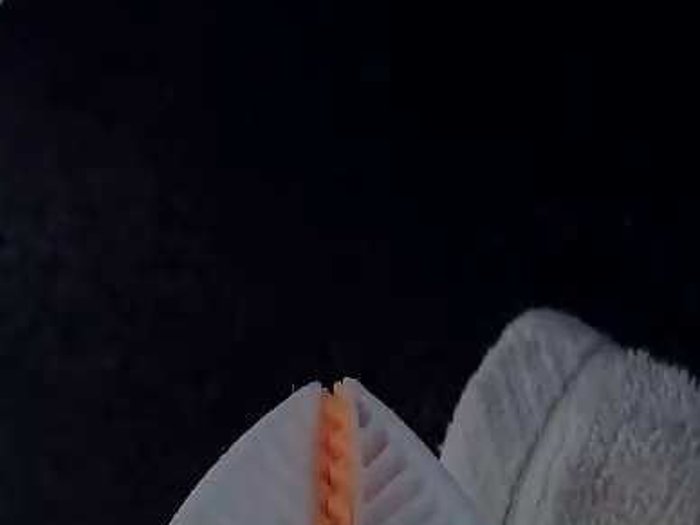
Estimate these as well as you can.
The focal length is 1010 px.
real distance point (x=103, y=466) to point (x=249, y=300) (m): 0.067
Euclidean distance point (x=76, y=381) to point (x=145, y=415) (m): 0.032
point (x=105, y=468) distance to camera (m): 0.270
spatial distance point (x=493, y=350) to point (x=40, y=394) (m): 0.152
closest to lens, point (x=40, y=394) or point (x=249, y=300): point (x=249, y=300)
depth at point (x=493, y=350) (m): 0.209
camera-to-point (x=145, y=415) distance (m): 0.266
point (x=103, y=466) depth from viewpoint (m): 0.270
